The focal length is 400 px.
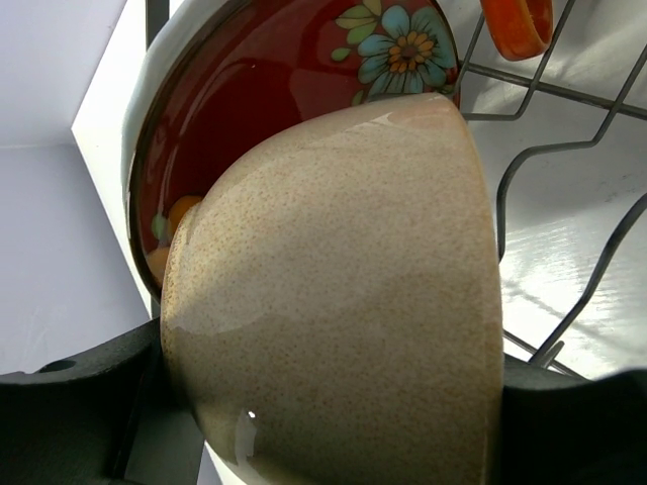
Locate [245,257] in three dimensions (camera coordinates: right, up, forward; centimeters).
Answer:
(-1.5, -0.2, 7.9)

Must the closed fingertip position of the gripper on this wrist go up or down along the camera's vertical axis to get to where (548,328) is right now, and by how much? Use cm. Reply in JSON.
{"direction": "down", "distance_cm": 2.5}

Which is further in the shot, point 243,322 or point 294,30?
point 294,30

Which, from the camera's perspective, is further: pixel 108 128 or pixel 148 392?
pixel 108 128

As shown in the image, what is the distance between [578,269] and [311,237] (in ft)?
0.538

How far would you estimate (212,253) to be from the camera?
83mm

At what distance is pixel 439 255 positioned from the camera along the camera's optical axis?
6.8cm

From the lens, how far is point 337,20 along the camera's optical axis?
133mm

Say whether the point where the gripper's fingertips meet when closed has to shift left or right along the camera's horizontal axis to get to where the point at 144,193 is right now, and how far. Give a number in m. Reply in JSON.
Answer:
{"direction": "left", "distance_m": 0.047}

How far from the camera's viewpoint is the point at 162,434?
0.078 meters

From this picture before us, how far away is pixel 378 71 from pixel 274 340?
0.126 metres

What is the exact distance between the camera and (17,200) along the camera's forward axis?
1.708 ft

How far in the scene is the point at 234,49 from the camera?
0.115 meters

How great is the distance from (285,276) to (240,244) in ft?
0.041

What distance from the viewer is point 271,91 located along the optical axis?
0.134 meters

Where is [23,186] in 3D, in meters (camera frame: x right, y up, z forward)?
(-0.404, 0.080, 0.530)

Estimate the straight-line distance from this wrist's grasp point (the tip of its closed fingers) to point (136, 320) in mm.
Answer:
507

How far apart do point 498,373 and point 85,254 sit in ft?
2.005

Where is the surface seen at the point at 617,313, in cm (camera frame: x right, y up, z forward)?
(13.5, -3.1, 17.9)

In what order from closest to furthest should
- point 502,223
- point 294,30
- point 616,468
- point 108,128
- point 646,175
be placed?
1. point 616,468
2. point 294,30
3. point 646,175
4. point 502,223
5. point 108,128

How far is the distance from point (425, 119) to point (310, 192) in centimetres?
2.7

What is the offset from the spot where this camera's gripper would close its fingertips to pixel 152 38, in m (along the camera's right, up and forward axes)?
(-0.064, 0.102, 0.012)

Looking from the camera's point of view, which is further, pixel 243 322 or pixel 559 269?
pixel 559 269

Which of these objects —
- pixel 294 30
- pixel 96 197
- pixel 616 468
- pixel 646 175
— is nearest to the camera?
pixel 616 468

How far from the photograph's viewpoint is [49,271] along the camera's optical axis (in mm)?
521

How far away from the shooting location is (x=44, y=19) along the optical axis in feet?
1.170

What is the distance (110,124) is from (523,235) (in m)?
0.460
